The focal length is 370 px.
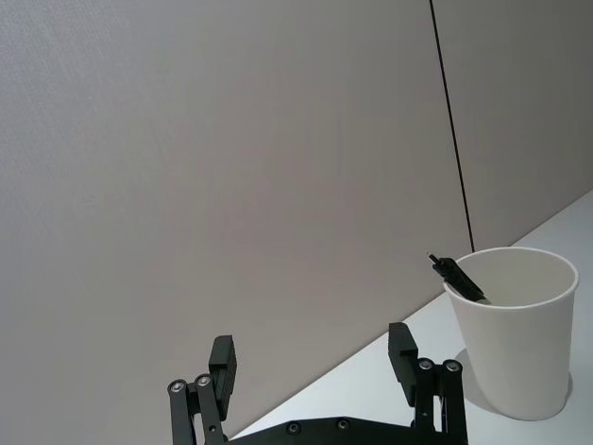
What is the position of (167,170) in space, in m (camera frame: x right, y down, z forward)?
(-0.108, -0.043, 0.310)

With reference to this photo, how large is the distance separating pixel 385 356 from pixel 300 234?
0.547 ft

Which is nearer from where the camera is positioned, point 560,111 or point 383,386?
point 383,386

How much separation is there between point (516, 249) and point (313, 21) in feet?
0.914

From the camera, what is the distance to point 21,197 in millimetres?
265

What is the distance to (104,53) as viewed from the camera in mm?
277

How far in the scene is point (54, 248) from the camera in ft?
0.916

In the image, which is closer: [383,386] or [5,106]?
[5,106]

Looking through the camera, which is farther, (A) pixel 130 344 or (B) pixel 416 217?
(B) pixel 416 217

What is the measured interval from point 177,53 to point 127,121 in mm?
70

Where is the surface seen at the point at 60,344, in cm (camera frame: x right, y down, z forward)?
(-18.4, 9.5, 28.9)

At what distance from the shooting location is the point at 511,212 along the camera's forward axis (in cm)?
54.0

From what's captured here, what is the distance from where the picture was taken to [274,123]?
0.349m

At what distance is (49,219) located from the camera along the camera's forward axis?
27.5 cm

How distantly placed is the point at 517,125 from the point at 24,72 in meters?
0.568

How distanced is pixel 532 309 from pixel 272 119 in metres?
0.257

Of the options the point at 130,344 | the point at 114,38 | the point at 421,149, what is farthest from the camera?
the point at 421,149

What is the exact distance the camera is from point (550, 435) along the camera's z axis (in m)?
0.277

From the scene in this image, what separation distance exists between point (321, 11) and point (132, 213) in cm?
25.8

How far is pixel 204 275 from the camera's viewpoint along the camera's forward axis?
337mm

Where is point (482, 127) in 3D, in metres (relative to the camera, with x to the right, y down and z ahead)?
(0.246, -0.126, 0.486)

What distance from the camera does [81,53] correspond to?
27.1 cm

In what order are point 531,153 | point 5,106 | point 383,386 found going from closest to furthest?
point 5,106 < point 383,386 < point 531,153
